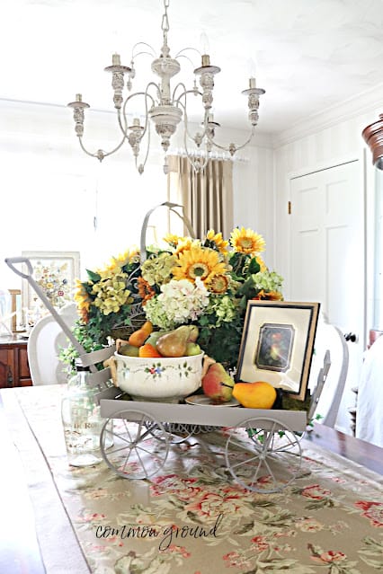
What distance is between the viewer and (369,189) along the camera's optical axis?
383 centimetres

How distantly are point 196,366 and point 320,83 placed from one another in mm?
3031

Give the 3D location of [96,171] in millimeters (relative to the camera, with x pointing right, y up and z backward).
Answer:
(-756, 924, -4277)

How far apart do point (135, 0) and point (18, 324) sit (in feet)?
8.17

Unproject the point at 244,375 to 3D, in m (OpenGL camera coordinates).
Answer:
(0.11, -0.19, -1.14)

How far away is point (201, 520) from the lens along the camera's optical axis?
88cm

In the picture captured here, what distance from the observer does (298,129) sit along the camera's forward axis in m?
4.50

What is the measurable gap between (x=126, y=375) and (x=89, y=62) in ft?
8.56

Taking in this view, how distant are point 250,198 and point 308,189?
1.83ft

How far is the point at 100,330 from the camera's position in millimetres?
1267

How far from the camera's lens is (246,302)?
1.22 meters

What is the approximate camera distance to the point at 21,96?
381 cm

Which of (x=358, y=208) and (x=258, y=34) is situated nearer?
(x=258, y=34)

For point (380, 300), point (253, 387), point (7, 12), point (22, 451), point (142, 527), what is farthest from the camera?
point (380, 300)

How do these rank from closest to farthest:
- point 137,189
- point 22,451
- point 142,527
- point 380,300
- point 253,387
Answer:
point 142,527
point 253,387
point 22,451
point 380,300
point 137,189

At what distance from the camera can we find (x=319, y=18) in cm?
267

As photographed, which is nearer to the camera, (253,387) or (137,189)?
(253,387)

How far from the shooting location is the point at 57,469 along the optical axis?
113cm

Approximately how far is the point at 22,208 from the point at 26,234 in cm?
20

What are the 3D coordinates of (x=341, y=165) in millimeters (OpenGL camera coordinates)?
(1141, 925, -4094)

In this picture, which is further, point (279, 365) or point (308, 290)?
point (308, 290)

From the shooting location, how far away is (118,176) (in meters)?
4.37

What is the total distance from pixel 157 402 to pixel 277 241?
394cm
